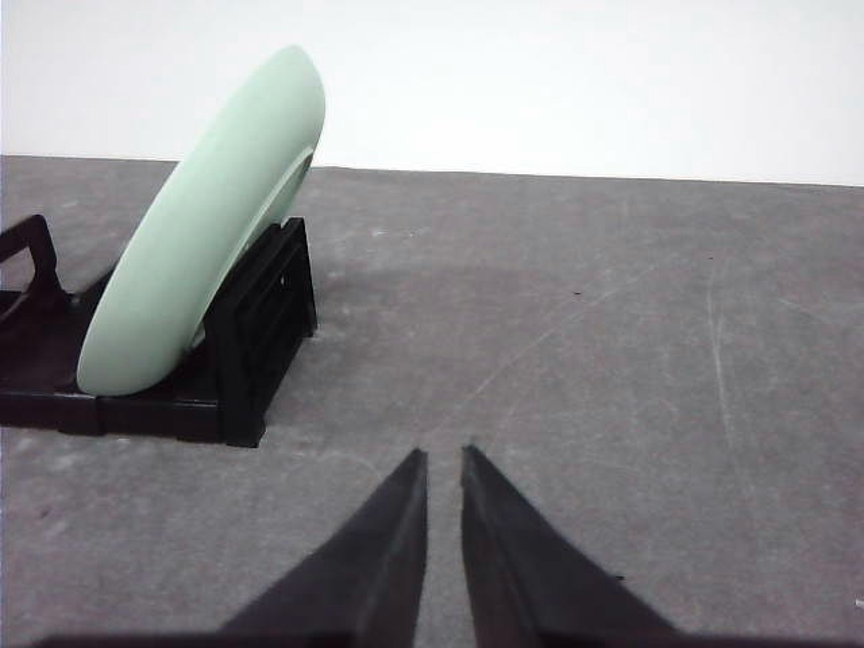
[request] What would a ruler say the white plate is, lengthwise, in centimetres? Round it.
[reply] approximately 18 cm
